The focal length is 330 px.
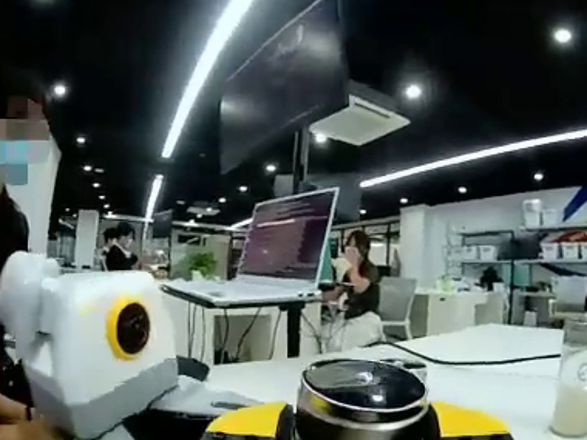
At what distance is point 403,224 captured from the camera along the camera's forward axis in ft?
19.044

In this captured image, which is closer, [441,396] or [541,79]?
[441,396]

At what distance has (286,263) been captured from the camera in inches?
30.98

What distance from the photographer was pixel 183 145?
4978mm

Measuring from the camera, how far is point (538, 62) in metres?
2.195

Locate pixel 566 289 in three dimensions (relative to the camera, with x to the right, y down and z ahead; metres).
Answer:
(3.472, 0.817, 3.038)

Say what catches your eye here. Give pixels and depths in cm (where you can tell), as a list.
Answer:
- lid [362, 406]: 8.5 cm
- laptop [277, 240]: 85.7 cm
- black cable [487, 362]

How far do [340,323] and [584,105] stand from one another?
11.958ft

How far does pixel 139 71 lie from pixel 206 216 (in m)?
3.956

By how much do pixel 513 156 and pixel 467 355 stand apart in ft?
16.531

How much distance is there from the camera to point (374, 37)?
8.312 ft

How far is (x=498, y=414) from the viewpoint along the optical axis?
0.888 ft

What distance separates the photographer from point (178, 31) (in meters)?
2.561

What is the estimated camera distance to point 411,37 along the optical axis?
2437 mm

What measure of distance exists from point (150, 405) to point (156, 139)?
5.253 m

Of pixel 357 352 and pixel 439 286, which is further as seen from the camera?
pixel 439 286

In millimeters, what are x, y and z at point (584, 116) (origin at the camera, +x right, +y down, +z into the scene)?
(3395, -1443, 2633)

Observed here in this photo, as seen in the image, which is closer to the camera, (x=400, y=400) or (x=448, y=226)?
(x=400, y=400)
